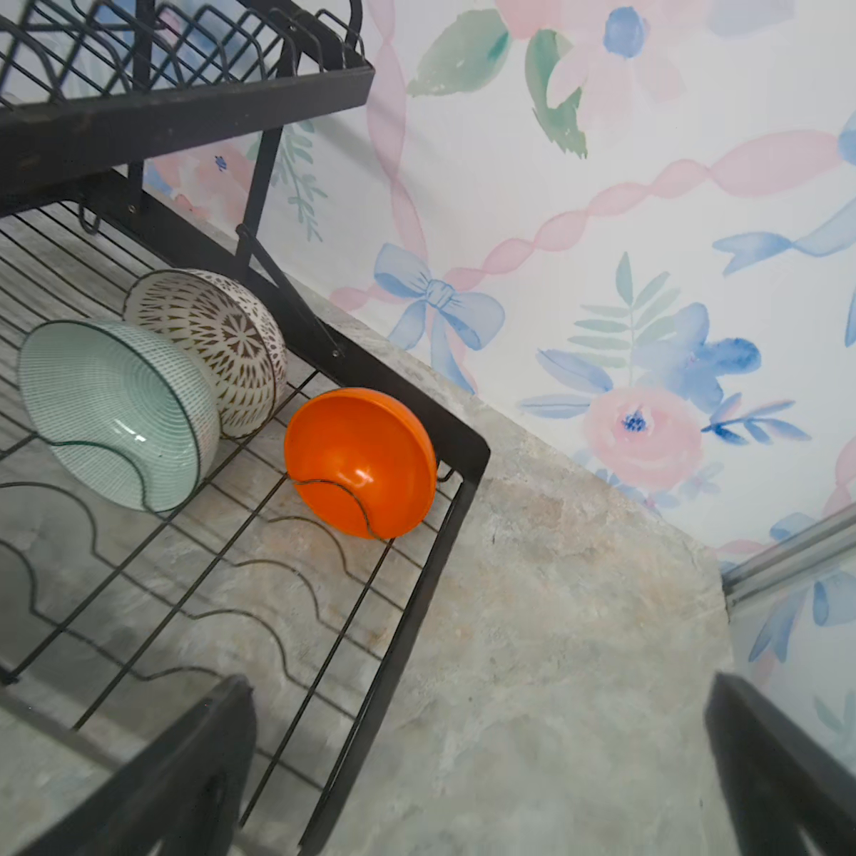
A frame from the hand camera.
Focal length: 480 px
Is a rightward sweep from the image centre the one that risks meeting the rack at (103,604)?
No.
To push the rack at (103,604) off the nearer of the photo's left and right edges, which side of it do I poke, left or right?
Right.
